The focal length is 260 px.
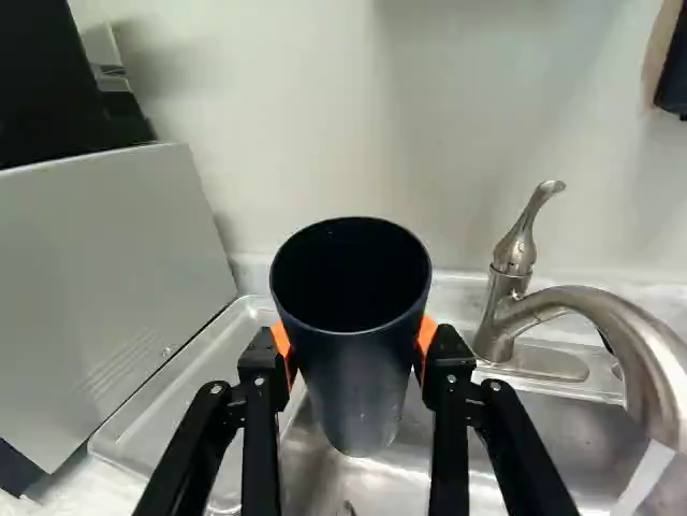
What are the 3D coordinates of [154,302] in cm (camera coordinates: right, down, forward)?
(-29.0, 5.1, 36.9)

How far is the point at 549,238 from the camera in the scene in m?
0.40

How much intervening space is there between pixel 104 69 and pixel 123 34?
0.509 ft

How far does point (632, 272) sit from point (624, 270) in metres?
0.01

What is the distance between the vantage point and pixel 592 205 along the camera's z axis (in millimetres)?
363

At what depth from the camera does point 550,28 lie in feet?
0.94

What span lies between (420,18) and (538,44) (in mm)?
144

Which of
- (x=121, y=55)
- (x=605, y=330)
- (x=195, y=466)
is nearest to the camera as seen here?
(x=195, y=466)

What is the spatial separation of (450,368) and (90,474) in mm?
434

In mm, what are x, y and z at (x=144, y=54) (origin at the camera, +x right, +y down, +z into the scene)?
(-348, -352, 412)

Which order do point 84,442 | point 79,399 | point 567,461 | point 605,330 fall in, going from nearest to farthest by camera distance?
point 605,330, point 79,399, point 84,442, point 567,461

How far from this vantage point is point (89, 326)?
29.2cm

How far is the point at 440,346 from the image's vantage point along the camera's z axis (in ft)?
0.42

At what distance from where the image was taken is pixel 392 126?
1.241ft

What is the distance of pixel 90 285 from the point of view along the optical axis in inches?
11.42

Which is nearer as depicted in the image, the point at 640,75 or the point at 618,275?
the point at 640,75

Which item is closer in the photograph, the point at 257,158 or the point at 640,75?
the point at 640,75

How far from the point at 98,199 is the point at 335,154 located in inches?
12.28

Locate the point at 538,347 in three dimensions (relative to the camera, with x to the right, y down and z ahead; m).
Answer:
(0.290, 0.127, 0.403)

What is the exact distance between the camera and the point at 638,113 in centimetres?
30.2

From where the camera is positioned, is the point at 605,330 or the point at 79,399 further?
the point at 79,399

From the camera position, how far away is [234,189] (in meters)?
0.50

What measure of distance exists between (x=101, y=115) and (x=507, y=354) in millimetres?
624
